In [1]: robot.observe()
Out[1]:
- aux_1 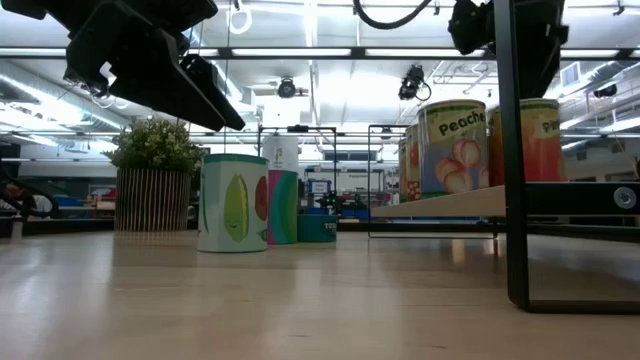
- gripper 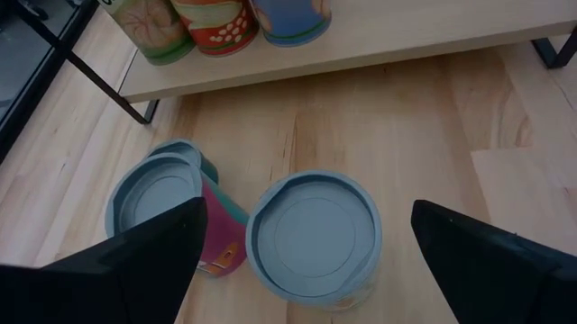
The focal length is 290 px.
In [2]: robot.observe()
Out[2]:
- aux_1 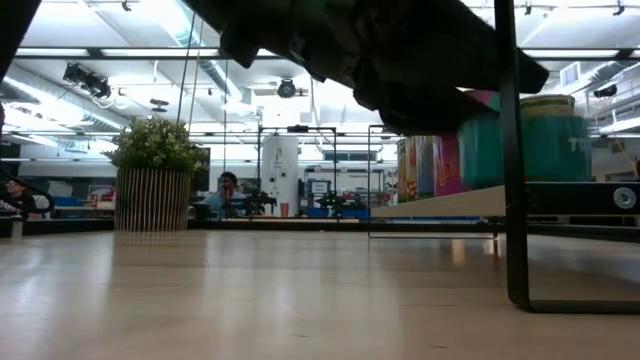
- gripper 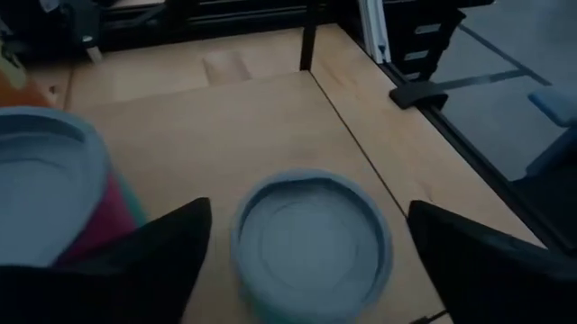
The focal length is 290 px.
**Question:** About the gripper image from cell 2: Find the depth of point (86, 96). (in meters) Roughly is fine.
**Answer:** 0.28

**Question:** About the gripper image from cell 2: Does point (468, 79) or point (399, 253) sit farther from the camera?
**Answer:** point (468, 79)

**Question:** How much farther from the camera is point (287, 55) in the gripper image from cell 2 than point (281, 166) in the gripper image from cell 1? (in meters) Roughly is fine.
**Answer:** 0.09

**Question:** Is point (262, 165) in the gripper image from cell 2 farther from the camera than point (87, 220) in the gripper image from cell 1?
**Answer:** No

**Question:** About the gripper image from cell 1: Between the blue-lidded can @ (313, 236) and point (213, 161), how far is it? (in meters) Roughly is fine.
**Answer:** 0.17

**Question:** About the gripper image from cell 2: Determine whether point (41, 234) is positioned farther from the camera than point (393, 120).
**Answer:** No

